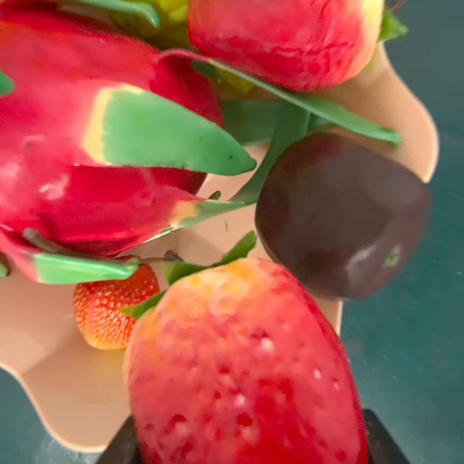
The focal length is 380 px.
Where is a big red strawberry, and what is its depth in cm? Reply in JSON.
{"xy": [250, 425], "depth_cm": 7.5}
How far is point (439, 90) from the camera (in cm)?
22.6
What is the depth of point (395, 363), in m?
0.236
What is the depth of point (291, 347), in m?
0.082
